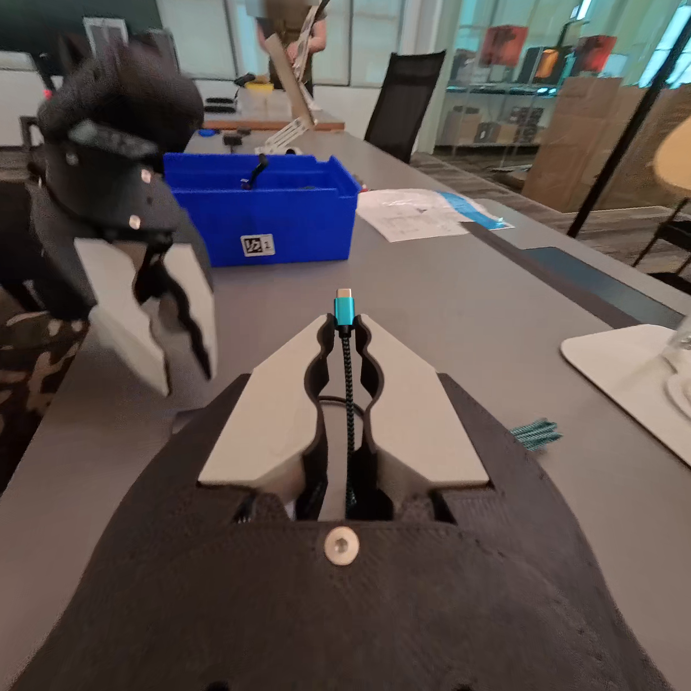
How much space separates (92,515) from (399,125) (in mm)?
1719

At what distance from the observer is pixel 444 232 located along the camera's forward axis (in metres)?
0.54

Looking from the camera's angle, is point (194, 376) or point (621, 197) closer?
point (194, 376)

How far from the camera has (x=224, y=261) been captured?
1.331 ft

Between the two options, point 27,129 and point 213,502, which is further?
point 27,129

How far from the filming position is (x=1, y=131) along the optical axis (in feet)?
10.59

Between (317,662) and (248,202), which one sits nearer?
(317,662)

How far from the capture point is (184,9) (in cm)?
329.9

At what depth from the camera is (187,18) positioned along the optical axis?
334.7cm

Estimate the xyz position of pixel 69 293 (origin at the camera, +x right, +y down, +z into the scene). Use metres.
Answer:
(-0.170, -0.032, 0.179)

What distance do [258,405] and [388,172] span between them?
1.01 meters

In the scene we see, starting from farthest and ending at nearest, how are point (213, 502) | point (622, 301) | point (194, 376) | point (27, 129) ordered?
point (27, 129) → point (622, 301) → point (194, 376) → point (213, 502)

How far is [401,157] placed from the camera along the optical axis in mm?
1351

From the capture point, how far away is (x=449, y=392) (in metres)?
0.09

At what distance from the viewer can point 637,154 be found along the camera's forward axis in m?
2.60

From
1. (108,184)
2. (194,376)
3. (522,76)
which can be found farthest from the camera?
(522,76)

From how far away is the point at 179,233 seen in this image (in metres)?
0.22

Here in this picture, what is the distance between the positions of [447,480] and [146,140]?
0.754ft

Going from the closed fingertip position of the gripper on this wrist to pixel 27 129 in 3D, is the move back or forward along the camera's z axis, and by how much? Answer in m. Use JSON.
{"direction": "forward", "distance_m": 2.416}

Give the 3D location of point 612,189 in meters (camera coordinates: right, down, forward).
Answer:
(2.565, -1.501, 2.782)

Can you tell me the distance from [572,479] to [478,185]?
13.102 feet

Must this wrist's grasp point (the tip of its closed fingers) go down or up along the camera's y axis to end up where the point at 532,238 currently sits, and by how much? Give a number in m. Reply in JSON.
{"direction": "up", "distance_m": 0.184}

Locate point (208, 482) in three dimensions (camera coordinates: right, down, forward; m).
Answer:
(-0.030, 0.030, 0.063)

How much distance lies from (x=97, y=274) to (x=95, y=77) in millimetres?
95

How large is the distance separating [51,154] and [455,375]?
32.5 centimetres

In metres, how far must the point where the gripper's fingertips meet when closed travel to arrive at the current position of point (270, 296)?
0.24

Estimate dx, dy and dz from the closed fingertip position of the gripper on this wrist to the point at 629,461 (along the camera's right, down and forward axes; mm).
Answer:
(216, 104, 68)
